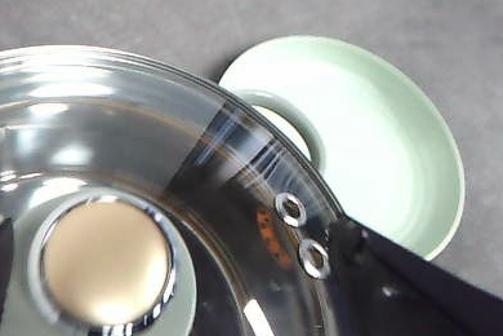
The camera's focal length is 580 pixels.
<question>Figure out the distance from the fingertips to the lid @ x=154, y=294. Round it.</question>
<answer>6 cm</answer>
